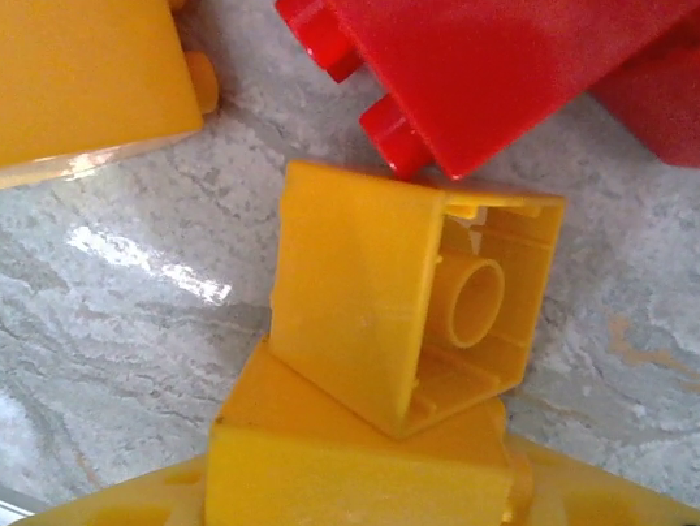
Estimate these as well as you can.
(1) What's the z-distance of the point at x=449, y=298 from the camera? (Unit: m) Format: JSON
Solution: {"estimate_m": 0.064}
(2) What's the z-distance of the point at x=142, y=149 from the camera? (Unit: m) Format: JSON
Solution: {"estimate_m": 0.080}
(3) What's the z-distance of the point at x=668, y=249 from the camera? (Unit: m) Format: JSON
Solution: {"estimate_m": 0.085}
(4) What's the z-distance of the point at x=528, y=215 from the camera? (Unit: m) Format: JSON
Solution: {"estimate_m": 0.073}
